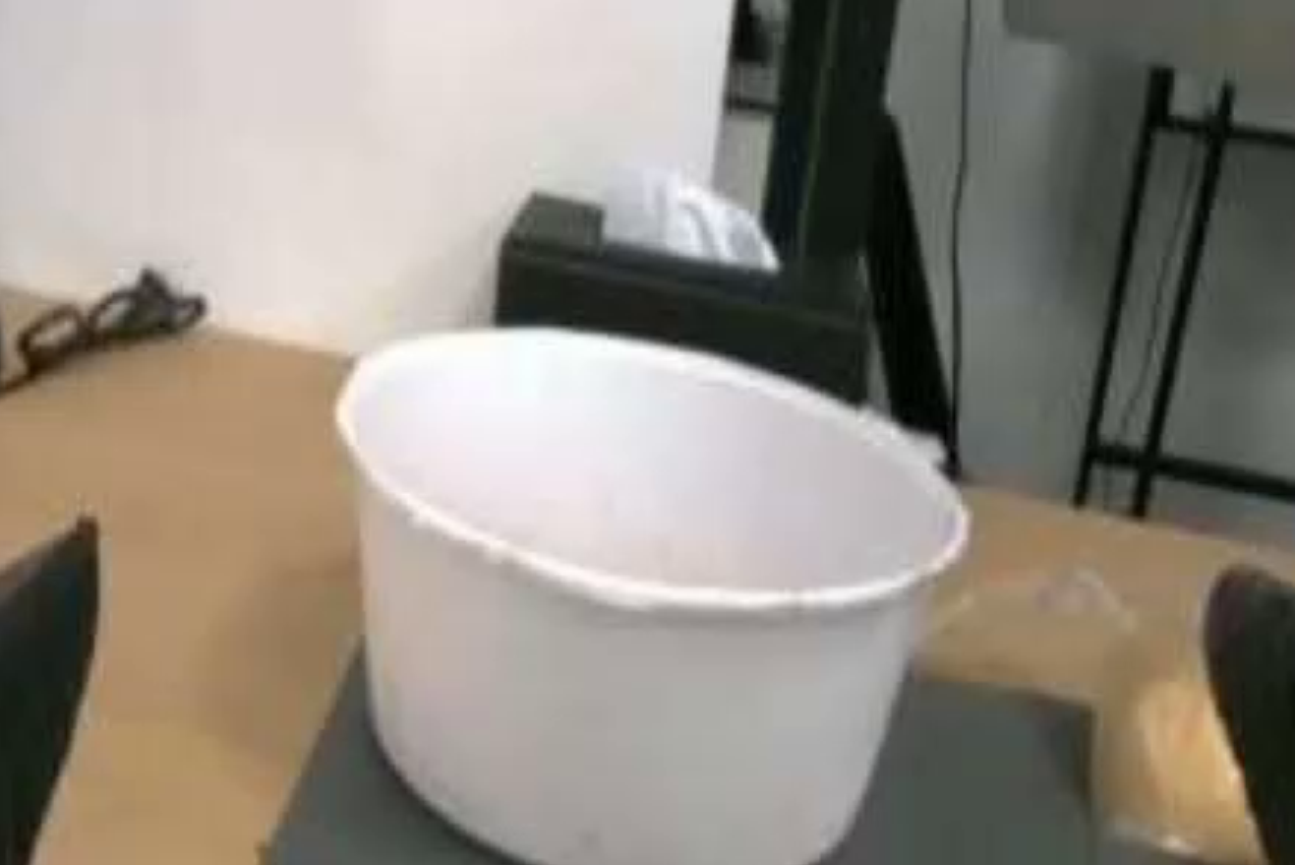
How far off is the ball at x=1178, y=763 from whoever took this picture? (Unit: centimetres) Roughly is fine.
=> 54 cm or so.
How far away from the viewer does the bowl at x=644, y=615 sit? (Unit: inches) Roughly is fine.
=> 17 in or so.
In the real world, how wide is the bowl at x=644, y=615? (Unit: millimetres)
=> 184 mm wide.
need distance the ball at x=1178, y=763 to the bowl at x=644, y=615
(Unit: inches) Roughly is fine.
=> It comes to 9 in.
